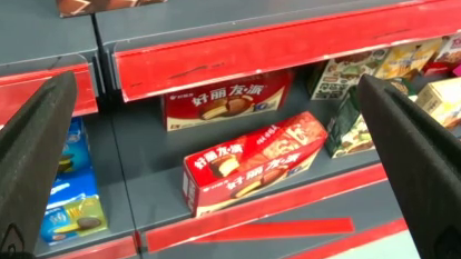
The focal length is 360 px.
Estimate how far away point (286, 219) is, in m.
0.697
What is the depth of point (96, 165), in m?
0.647
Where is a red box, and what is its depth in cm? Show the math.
Position in the image: (255, 160)
Edges: (183, 190), (325, 136)
Span in the image = sqrt((325 - 183)^2 + (190 - 136)^2) = 152 px
Actual span: about 25.3 cm
Depth = focal length * actual span / span in the image = 360 * 25.3 / 152 = 59.9 cm
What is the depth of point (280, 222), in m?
0.693
